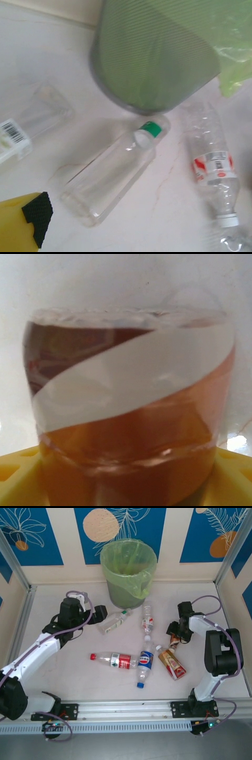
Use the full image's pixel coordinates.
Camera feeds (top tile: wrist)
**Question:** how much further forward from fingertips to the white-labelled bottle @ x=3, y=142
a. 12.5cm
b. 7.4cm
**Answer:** a.

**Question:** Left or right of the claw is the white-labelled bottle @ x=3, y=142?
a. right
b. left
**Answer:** b.

